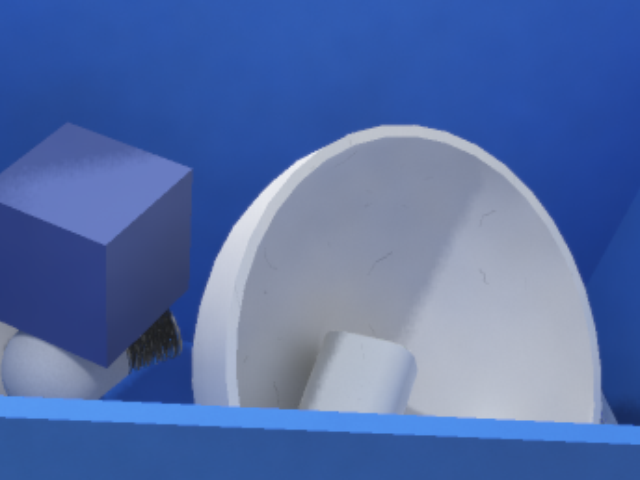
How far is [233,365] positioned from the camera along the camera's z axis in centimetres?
37.2

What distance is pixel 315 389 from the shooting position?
16.78 inches

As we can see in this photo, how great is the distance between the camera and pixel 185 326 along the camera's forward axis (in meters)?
0.55

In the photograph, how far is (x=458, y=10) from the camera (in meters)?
0.49

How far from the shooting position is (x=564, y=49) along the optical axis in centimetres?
51.0

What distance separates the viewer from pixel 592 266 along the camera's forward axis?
0.58 metres
